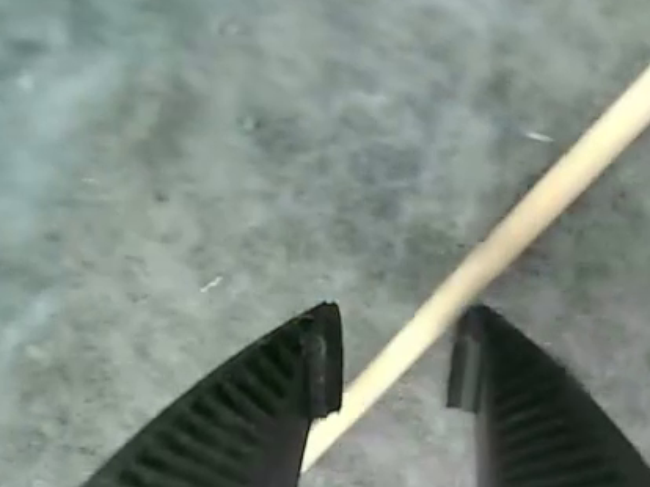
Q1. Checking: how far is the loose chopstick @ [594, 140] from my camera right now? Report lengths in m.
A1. Approx. 0.107 meters

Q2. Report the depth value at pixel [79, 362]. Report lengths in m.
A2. Approx. 0.148 meters

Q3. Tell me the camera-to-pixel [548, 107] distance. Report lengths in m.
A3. Approx. 0.106 meters

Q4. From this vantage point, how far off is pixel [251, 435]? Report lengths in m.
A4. Approx. 0.098 meters

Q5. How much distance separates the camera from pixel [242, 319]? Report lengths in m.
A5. Approx. 0.137 meters

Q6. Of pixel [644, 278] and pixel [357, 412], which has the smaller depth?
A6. Pixel [644, 278]

